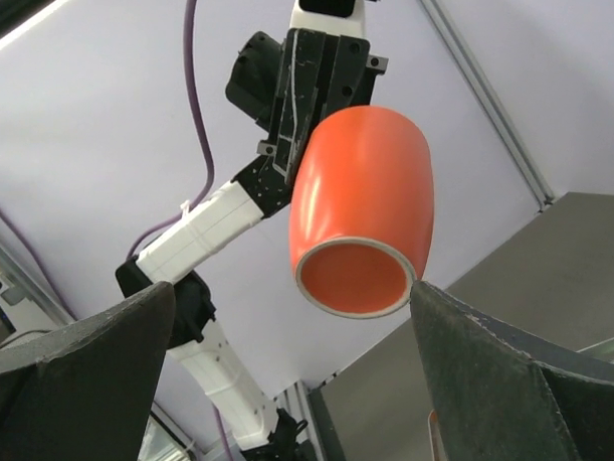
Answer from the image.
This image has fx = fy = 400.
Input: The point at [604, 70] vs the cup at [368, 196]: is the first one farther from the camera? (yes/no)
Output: Yes
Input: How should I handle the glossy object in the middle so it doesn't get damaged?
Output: Grip it gently and avoid dropping it.
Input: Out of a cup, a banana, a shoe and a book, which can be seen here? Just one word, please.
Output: Cup
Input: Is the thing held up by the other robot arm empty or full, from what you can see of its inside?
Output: It looks empty, with its open end facing the camera.
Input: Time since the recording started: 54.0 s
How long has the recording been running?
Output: The recording has been running for 54.0 seconds.
